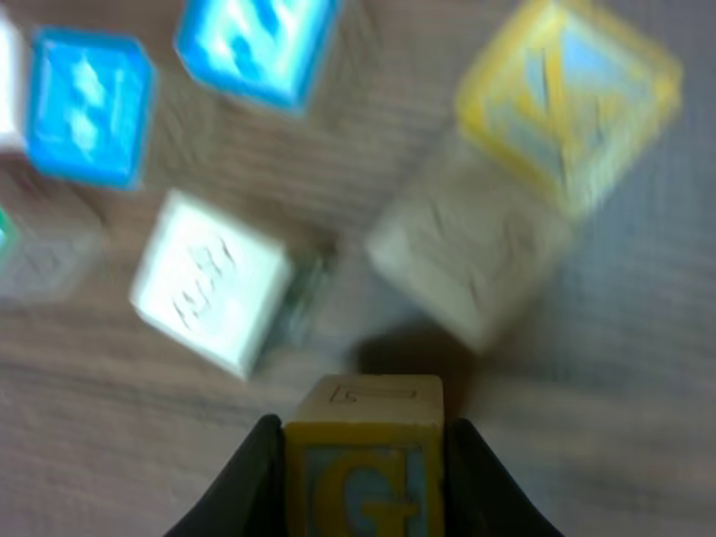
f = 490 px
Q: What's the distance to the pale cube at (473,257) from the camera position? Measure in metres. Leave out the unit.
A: 0.091
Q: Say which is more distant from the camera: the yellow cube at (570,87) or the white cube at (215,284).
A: white cube
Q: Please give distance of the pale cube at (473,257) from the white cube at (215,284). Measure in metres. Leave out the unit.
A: 0.056
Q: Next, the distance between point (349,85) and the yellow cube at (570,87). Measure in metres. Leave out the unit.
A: 0.058
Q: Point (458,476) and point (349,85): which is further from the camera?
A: point (349,85)
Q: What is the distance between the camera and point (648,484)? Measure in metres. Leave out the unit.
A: 0.112
